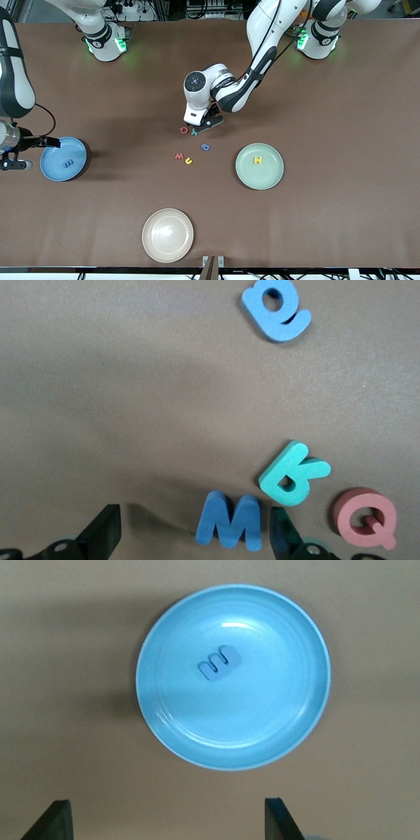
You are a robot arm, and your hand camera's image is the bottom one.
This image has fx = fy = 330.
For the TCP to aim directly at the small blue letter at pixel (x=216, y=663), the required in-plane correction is 40 millimetres to the right and 60 millimetres up.
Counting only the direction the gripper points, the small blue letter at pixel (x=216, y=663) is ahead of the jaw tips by 183 millimetres.
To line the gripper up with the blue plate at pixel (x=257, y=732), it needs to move 87 millimetres to the right.
